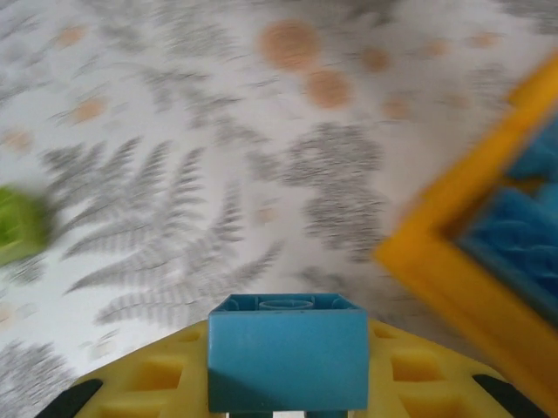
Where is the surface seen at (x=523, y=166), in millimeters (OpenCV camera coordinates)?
(132, -23, 184)

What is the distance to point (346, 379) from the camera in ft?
0.207

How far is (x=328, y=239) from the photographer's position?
0.609 feet

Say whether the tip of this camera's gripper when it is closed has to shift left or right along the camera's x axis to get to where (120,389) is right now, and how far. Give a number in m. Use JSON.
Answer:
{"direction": "left", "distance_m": 0.029}

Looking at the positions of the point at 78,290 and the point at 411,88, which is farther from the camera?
the point at 411,88

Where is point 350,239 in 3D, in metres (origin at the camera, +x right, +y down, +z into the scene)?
(0.037, 0.017, 0.186)

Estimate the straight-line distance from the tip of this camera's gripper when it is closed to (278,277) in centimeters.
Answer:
8.6

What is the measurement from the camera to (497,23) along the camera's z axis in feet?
0.763

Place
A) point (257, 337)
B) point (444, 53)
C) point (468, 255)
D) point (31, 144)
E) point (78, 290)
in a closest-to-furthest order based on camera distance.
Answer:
1. point (257, 337)
2. point (468, 255)
3. point (78, 290)
4. point (31, 144)
5. point (444, 53)

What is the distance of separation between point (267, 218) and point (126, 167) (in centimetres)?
8.6

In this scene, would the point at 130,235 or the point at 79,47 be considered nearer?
the point at 130,235

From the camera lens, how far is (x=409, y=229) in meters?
0.142

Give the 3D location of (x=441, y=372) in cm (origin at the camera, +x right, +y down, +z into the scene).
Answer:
(3.0, 3.1, 6.3)

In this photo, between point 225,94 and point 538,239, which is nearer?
point 538,239

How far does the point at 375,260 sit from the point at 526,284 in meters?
0.067

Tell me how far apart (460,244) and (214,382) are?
0.405 feet

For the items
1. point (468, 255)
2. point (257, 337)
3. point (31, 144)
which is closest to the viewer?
point (257, 337)

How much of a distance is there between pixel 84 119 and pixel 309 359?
0.201m

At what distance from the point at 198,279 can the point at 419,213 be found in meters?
0.113

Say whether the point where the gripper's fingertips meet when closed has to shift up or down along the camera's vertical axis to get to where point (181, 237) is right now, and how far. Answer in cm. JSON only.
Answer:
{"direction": "up", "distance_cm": 2.0}

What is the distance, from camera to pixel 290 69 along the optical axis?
8.50 inches

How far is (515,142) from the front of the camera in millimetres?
120

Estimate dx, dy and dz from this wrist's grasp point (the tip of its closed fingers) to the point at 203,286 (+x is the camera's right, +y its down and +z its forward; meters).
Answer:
(-0.042, 0.005, 0.083)

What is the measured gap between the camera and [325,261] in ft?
0.597

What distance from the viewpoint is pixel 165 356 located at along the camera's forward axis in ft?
0.232

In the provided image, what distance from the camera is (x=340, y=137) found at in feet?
0.668

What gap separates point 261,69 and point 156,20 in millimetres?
79
